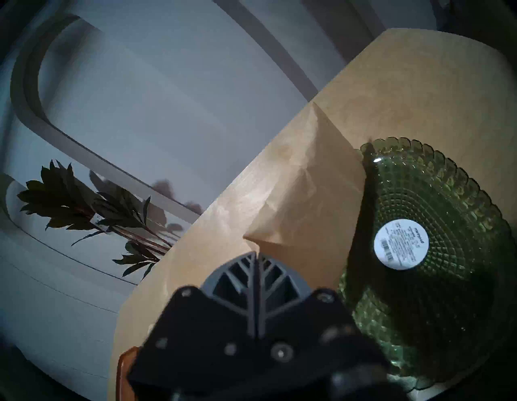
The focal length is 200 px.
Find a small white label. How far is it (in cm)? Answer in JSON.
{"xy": [401, 244], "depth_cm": 15.3}
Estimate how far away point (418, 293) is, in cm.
12.5
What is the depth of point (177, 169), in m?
1.526
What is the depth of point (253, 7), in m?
1.043
